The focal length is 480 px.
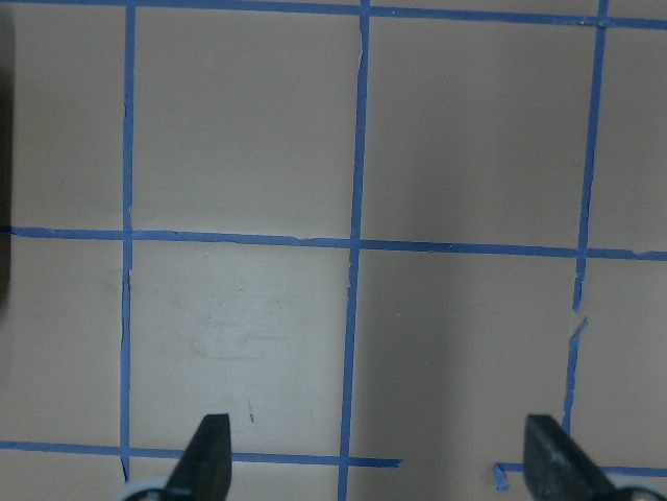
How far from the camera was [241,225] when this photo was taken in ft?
1.68

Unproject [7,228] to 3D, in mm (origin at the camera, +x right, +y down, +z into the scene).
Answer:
(-348, -26, 510)

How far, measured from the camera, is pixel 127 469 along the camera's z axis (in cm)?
53.1

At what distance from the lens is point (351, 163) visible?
506 mm

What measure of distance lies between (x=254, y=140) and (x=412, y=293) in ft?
0.76

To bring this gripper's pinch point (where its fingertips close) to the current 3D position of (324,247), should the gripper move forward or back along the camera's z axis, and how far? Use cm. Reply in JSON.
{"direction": "forward", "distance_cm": 35.3}

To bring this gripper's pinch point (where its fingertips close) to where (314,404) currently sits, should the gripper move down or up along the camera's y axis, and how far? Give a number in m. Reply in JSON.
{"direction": "down", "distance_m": 0.108}

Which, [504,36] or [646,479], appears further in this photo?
[646,479]

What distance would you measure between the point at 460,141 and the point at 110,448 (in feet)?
1.65

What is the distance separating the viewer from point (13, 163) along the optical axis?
50.5 centimetres

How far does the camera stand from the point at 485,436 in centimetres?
52.9

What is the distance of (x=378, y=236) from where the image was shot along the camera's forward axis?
1.679 feet

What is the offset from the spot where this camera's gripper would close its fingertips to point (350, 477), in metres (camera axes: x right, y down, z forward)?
(0.004, 0.190, 0.372)

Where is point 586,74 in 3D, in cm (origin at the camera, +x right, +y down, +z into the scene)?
(25.8, -18.4, 49.8)

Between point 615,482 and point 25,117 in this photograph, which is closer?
point 25,117

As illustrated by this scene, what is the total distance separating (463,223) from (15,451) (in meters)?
0.55

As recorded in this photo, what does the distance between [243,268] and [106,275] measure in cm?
14.6

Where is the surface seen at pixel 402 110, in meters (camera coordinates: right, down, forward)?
(0.069, -0.148, 0.501)

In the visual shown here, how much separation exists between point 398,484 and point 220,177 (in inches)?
15.18

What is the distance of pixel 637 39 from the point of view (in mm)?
495

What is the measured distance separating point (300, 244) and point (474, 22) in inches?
11.41

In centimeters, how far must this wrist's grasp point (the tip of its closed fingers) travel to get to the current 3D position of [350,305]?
35.7

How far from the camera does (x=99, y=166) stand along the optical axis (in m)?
0.51

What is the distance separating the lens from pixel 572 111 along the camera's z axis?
1.644ft
